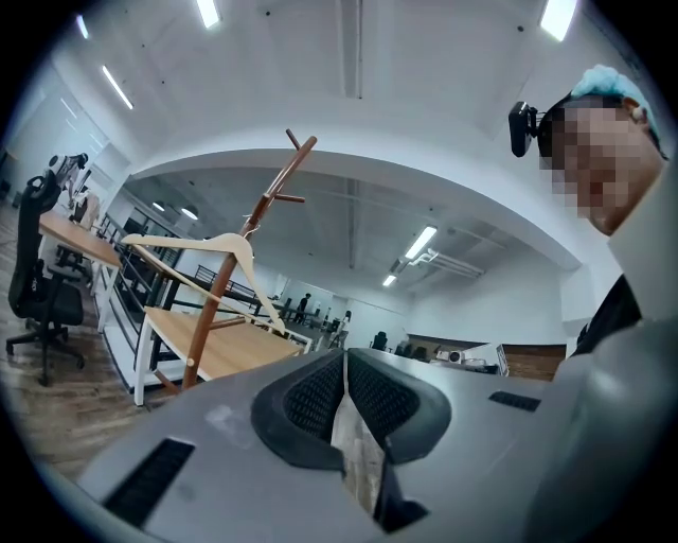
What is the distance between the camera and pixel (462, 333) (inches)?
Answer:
108.3 inches
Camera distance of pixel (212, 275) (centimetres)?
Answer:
590.2 centimetres
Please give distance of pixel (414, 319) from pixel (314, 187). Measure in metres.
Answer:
5.337 metres
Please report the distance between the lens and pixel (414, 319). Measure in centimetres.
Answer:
541.0 centimetres
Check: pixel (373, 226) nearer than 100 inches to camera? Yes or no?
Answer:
No
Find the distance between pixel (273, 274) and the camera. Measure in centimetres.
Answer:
581.7 centimetres
